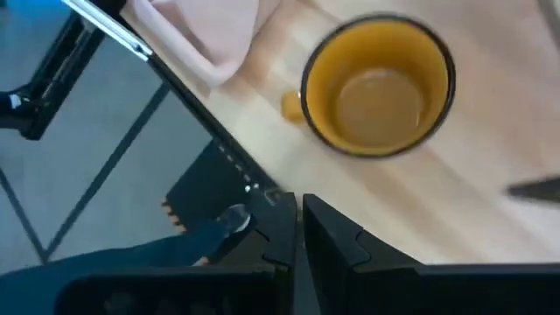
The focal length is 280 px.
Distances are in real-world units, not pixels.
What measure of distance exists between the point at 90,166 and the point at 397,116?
171.5cm

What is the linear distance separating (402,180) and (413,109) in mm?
71

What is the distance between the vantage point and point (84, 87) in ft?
5.114

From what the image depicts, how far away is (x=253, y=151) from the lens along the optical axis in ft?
1.142

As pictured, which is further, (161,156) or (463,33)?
(161,156)

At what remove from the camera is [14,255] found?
69.51 inches

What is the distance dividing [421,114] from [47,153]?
2.073 meters

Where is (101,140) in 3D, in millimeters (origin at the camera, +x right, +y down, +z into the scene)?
(-957, -93, 1520)

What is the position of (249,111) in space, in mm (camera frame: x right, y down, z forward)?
(-36, -57, 353)

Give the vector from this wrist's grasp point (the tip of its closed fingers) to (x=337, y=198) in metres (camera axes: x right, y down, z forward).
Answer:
(0.053, 0.025, 0.199)

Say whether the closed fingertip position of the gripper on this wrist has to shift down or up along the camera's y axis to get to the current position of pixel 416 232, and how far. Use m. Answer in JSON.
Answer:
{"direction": "down", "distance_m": 0.055}

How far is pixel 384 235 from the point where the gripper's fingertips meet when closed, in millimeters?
213

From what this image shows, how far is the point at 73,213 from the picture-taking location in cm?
158.2

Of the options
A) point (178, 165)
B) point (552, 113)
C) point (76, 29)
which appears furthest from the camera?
point (178, 165)

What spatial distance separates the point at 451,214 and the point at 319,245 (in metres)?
0.242

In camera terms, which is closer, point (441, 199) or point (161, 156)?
point (441, 199)

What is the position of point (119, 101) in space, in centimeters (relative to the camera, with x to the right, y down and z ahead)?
(-82.6, -29.4, 146.5)

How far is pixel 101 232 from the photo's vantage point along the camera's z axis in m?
1.501

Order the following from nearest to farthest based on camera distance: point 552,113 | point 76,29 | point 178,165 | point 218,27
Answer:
point 552,113
point 218,27
point 76,29
point 178,165

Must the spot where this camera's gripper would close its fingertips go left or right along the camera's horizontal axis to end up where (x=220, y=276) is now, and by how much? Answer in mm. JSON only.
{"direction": "left", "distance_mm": 18}

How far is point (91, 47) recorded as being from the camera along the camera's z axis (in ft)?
1.486

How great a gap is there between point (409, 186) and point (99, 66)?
171.8cm

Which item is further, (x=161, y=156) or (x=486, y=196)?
(x=161, y=156)

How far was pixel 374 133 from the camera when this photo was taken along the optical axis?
28.9cm

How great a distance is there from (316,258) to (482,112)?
26.2cm

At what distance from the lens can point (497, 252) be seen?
257mm

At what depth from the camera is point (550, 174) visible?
245mm
